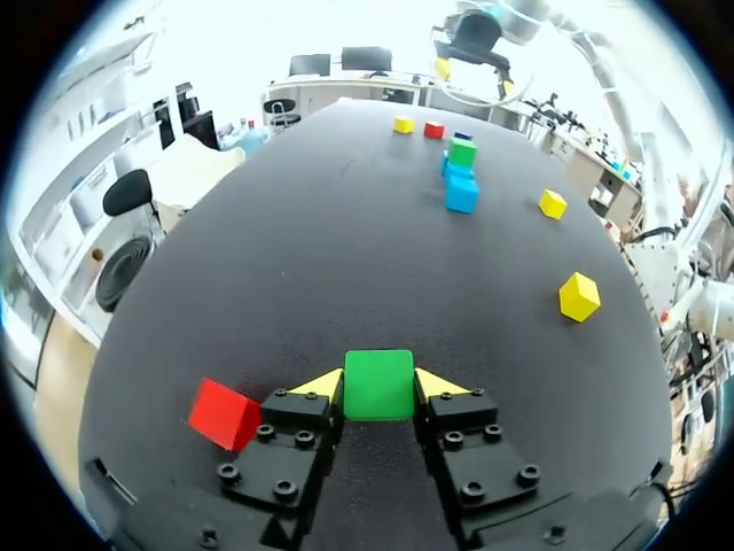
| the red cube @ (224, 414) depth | 9 centimetres |
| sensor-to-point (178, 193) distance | 86 centimetres |
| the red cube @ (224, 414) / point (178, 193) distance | 132 centimetres |
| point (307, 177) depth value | 29 centimetres |
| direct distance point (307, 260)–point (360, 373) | 13 centimetres |
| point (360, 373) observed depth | 10 centimetres |
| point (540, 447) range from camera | 11 centimetres |
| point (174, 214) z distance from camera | 83 centimetres |
